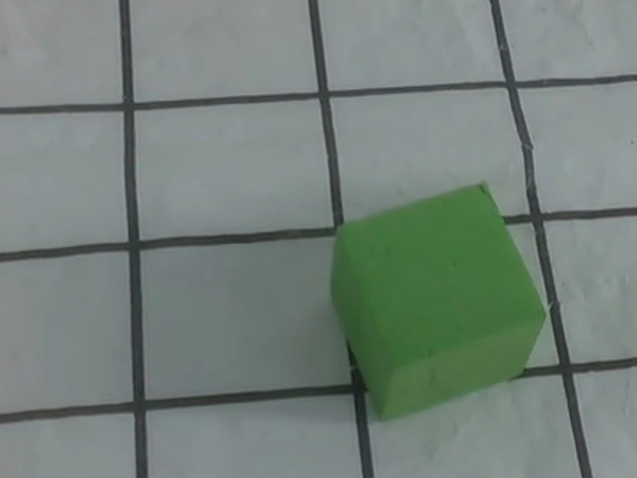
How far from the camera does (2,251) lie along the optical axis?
311 millimetres

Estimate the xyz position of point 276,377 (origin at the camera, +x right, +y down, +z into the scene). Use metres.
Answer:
(-0.010, 0.032, 0.299)

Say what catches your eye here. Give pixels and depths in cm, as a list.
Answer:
- green cube (435, 299): 26.9 cm

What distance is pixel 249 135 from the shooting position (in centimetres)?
33.0

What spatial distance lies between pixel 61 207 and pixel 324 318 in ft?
0.23

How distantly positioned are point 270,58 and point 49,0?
60 mm

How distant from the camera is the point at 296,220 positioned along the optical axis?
1.046 feet

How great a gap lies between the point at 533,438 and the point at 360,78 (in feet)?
0.35

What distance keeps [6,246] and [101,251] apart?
22 mm

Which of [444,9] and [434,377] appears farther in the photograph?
[444,9]

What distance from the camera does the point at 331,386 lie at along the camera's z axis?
0.979 feet

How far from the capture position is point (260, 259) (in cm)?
31.3

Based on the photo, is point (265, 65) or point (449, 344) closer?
point (449, 344)

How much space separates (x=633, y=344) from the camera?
0.31 m

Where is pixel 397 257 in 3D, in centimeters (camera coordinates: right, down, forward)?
(1.7, 0.4, 27.3)

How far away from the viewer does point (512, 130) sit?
0.33 metres

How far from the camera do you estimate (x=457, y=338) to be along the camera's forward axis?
266mm
